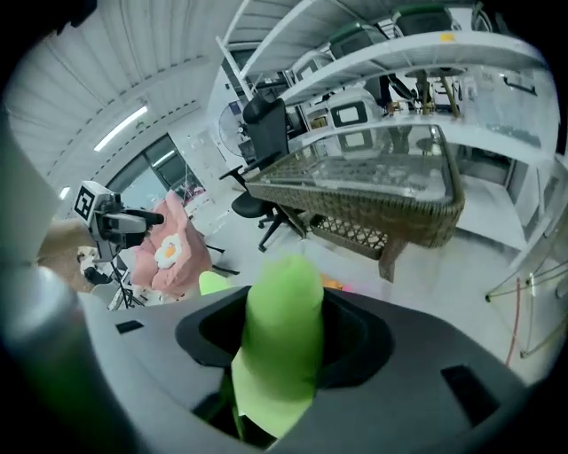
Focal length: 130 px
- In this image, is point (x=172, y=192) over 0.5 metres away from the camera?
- yes
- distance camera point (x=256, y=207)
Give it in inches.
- around 30.5 inches
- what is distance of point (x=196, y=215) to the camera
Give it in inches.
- around 125.4 inches
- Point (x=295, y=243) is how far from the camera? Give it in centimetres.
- around 105.6 centimetres
